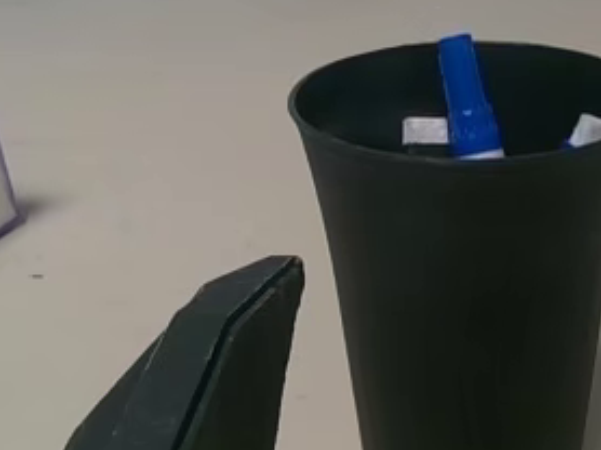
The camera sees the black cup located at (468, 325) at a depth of 17.9 cm.
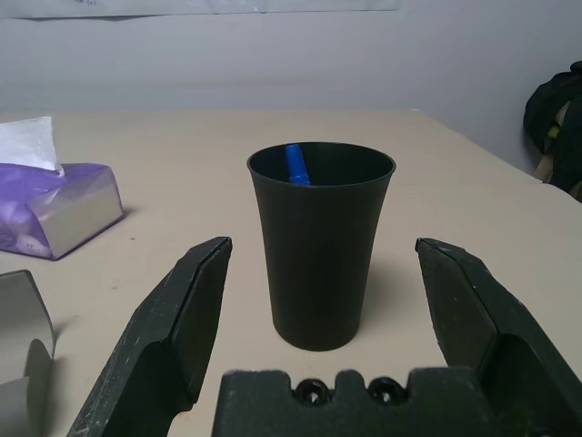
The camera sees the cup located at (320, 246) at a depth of 18.6 cm.
